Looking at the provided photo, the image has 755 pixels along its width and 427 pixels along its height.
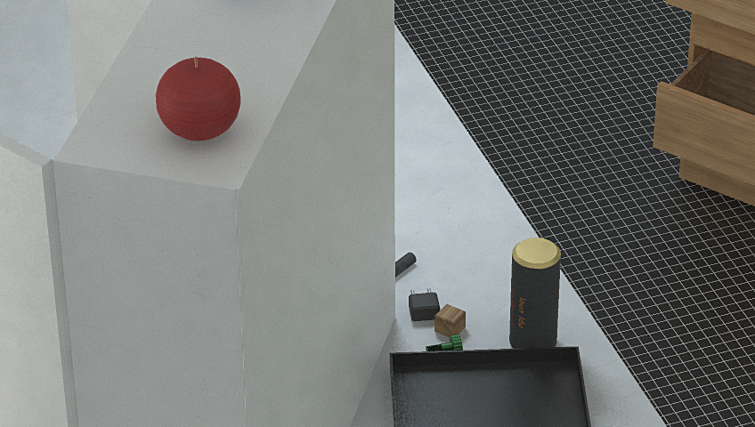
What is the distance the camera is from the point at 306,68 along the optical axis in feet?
8.303

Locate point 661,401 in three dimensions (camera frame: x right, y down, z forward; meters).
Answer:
(0.453, 0.300, 4.373)

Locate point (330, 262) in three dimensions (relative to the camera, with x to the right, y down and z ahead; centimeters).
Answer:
(-4.7, 5.0, 275.2)

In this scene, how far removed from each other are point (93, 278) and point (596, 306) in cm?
217.9

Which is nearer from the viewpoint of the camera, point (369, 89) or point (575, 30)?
point (369, 89)

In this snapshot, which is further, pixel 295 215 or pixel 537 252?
pixel 537 252

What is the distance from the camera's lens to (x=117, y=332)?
250.6 cm

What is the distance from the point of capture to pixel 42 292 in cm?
249.6

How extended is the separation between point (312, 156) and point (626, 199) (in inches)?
88.10

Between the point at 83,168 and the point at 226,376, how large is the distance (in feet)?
0.810

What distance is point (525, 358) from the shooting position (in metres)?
3.039

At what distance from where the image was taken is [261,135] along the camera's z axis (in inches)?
95.65

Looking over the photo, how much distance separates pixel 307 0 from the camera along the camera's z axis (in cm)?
260.0

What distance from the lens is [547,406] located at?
2.984m

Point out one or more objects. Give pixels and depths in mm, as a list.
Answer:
- charger [423,305]: 3092 mm
- bolt [447,346]: 3044 mm

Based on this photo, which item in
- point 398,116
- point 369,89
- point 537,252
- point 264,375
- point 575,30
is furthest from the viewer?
point 575,30

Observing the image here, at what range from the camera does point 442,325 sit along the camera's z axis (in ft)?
10.086

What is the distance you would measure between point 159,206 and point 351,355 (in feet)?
1.841
